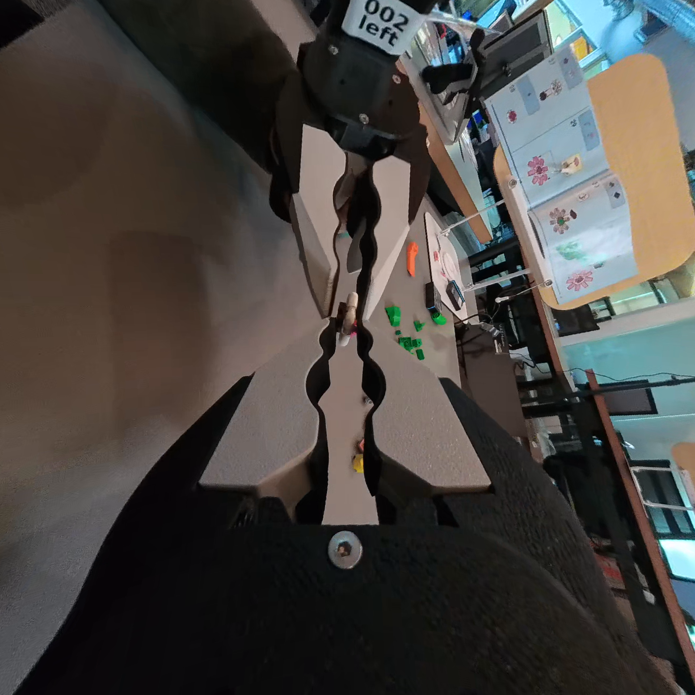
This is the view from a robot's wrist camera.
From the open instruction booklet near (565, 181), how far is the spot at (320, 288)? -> Approx. 56.5 cm
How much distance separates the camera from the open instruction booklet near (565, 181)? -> Approx. 48.8 cm
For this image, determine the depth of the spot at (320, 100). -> Approx. 15.4 cm
